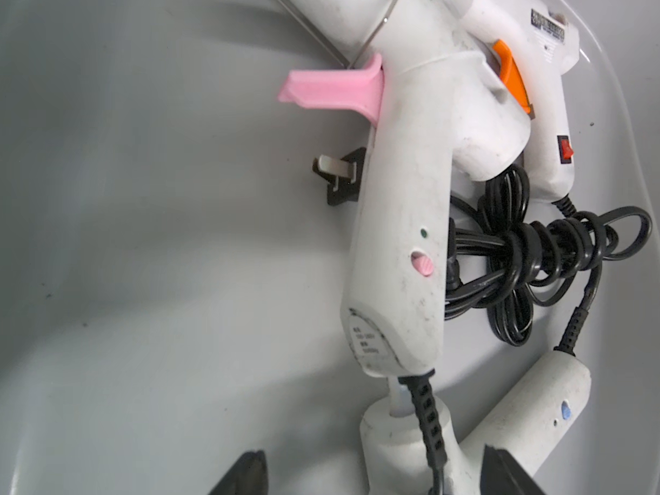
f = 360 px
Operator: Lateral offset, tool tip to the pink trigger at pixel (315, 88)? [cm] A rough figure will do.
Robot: Looks like 2 cm to the left.
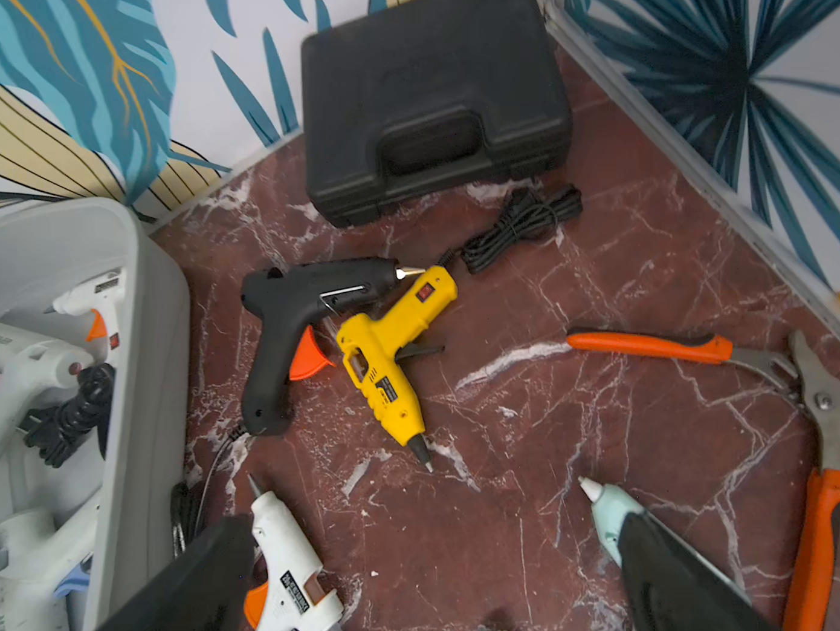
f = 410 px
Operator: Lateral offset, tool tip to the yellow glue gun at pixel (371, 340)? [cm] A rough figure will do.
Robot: Looks like 5 cm to the left.
